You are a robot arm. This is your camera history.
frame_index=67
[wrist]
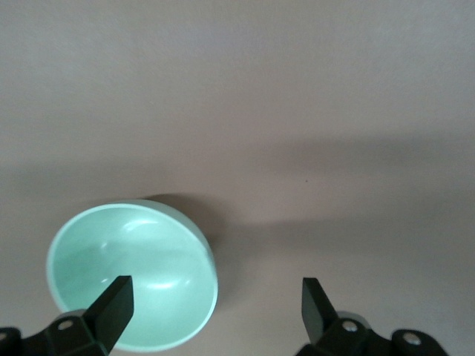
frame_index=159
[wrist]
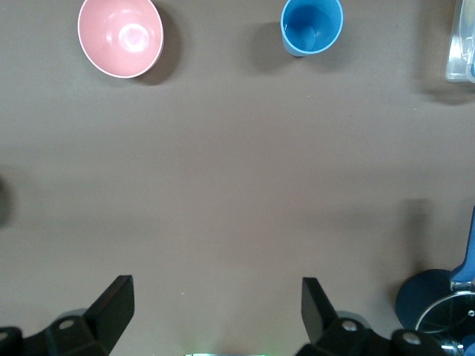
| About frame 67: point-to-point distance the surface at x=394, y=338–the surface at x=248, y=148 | 17.9 centimetres |
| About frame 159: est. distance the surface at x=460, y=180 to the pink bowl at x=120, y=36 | 67.0 centimetres |
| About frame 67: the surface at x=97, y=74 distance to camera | 23.7 centimetres |
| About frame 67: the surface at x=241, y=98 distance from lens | 23.9 centimetres |
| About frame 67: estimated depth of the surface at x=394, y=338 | 9.7 centimetres |
